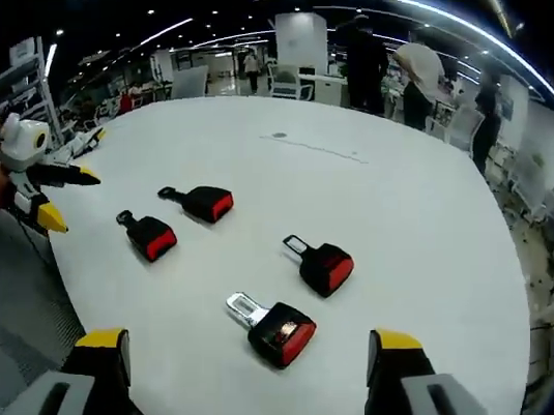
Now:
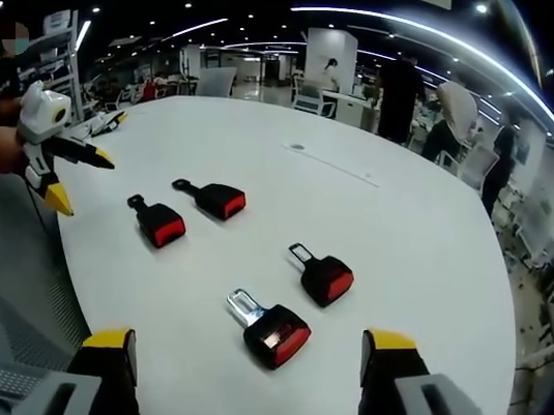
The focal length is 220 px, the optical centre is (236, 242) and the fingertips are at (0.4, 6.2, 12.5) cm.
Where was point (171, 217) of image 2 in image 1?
[161, 229]
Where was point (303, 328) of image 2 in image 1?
[308, 323]
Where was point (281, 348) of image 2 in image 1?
[287, 346]
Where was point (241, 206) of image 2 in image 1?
[229, 206]
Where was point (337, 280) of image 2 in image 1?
[336, 268]
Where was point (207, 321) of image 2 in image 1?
[209, 328]
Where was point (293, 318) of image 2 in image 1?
[296, 315]
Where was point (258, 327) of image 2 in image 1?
[262, 328]
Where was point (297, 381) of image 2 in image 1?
[307, 376]
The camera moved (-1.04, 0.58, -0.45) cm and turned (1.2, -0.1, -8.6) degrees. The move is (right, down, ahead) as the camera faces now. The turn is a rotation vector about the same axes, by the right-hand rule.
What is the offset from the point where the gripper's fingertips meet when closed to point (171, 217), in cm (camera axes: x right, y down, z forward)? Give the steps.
Same point in image 1: (161, 229)
Lens distortion: small
Without the rotation = (161, 229) rotated by (-1.2, 0.1, 8.6) degrees = (164, 223)
Parallax in x = 164 - 171 = -7 px, too small to triangulate
Depth ≈ 28.7 cm
Right of the camera ≈ -8.8 cm
Down from the camera ≈ -3.3 cm
Offset = (right, down, depth) - fingertips = (-8.8, -3.3, 28.7) - (0.4, 6.2, 12.5) = (-9.2, -9.5, 16.2) cm
Between the fingers? no
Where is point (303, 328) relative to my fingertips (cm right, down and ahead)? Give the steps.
Same point in image 1: (308, 323)
Lens distortion: too large to triangulate
Depth ≈ 18.8 cm
Right of the camera ≈ 6.3 cm
Down from the camera ≈ 8.1 cm
Offset = (right, down, depth) - fingertips = (6.3, 8.1, 18.8) - (0.4, 6.2, 12.5) = (5.9, 1.9, 6.3) cm
Between the fingers? no
